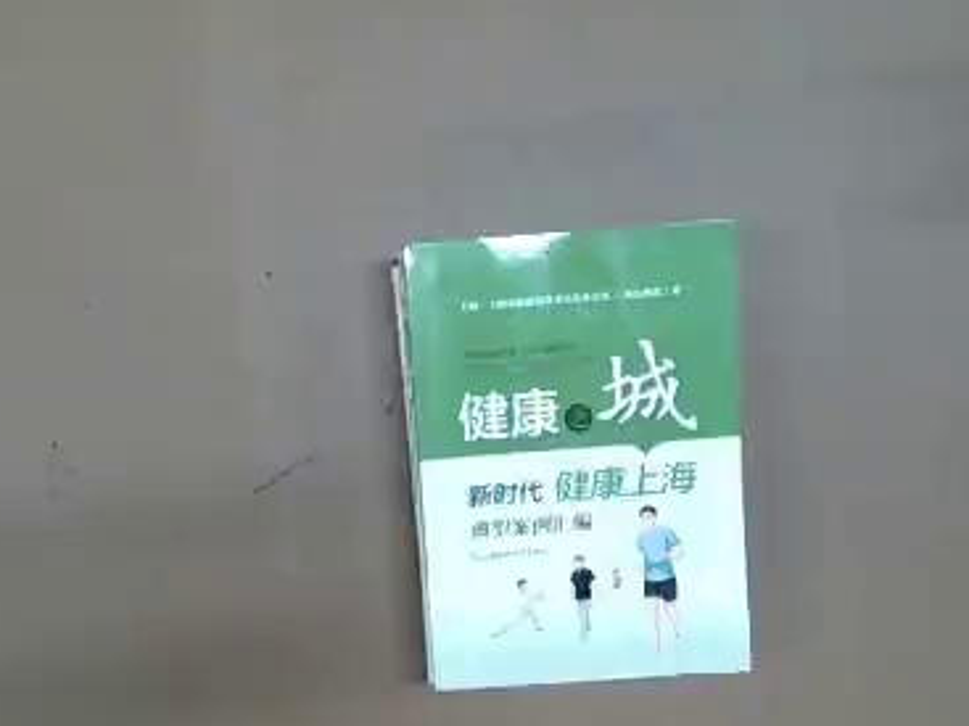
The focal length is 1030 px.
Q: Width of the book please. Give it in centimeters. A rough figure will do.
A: 18 cm
